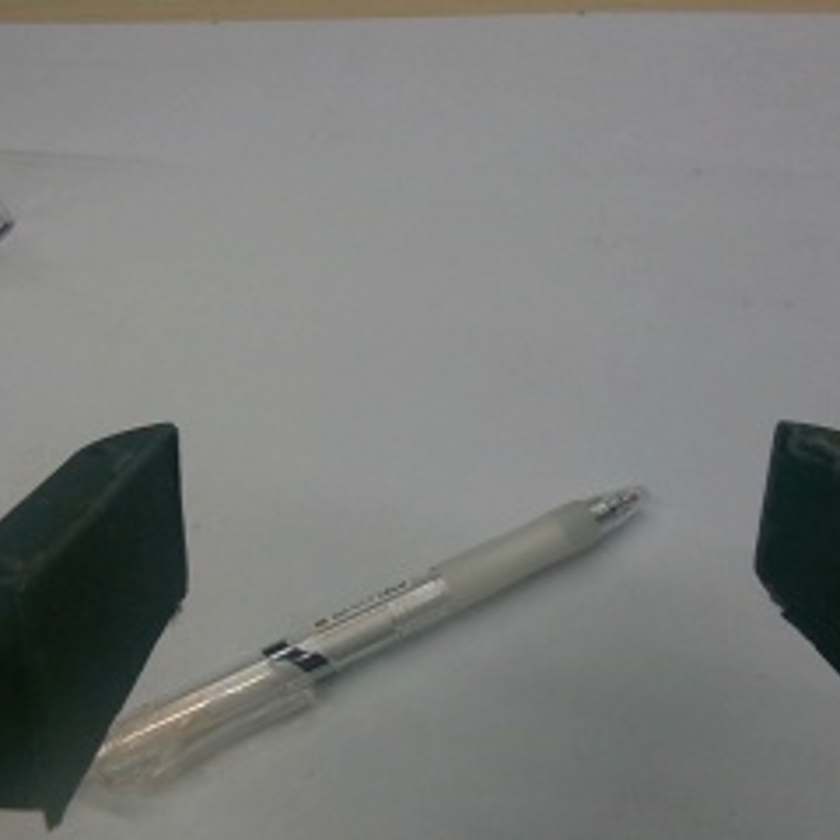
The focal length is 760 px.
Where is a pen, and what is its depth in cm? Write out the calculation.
Pixel: (176, 729)
Edge pixels: (96, 772), (644, 498)
Span in the image = sqrt((644 - 96)^2 + (772 - 498)^2) = 613 px
Actual span: about 13.6 cm
Depth = focal length * actual span / span in the image = 760 * 13.6 / 613 = 16.9 cm
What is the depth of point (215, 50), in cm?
39.3
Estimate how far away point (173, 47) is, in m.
0.41
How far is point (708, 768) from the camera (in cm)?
14.6
